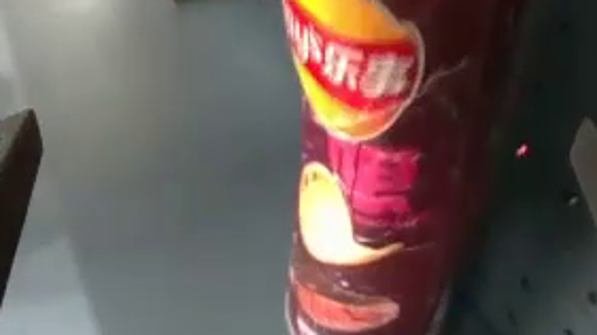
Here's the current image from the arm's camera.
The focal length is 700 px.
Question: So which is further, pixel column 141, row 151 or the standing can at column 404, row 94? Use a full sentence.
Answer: Of pixel column 141, row 151 and the standing can at column 404, row 94, the one sitting further away is pixel column 141, row 151.

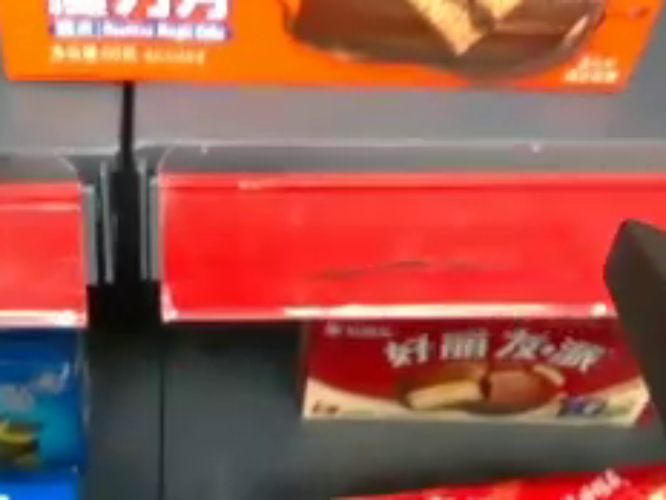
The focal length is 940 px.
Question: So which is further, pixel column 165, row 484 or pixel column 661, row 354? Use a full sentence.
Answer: Of pixel column 165, row 484 and pixel column 661, row 354, the one sitting further away is pixel column 165, row 484.

